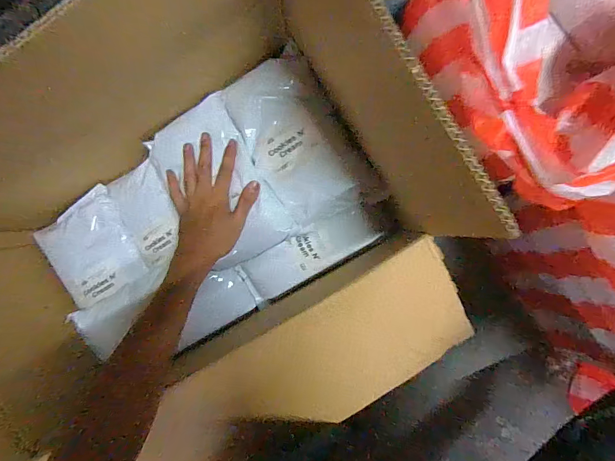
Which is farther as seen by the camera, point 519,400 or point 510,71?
point 519,400

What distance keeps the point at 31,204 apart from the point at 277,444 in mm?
577

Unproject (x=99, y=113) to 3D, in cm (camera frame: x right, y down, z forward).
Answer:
(-43.8, -24.5, 71.4)

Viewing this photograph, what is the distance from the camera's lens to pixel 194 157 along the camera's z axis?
51.4 centimetres

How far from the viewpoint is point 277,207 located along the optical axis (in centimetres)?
50.3

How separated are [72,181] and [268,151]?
0.454 m

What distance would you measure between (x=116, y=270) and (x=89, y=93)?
14.95 inches

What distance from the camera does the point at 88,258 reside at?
0.584m

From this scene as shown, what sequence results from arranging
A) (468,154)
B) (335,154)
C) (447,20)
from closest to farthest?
1. (468,154)
2. (447,20)
3. (335,154)

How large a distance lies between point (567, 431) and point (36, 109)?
2.957ft

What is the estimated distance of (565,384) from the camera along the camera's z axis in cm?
58.0

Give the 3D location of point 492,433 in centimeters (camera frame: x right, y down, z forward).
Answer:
(31.8, 35.1, 60.6)

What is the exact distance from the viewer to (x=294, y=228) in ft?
1.632

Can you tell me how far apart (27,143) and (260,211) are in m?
0.390

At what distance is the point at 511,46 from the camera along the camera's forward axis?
0.258m

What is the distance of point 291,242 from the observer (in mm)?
527

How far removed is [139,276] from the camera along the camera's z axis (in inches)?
22.32

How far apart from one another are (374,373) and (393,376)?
27 mm

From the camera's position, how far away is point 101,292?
573 millimetres

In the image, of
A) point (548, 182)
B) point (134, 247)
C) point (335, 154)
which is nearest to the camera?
point (548, 182)

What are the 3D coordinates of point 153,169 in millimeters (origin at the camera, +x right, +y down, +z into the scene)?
(-255, -100, 561)

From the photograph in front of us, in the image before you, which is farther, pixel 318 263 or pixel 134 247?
pixel 134 247

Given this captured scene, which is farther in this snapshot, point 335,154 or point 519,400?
point 519,400
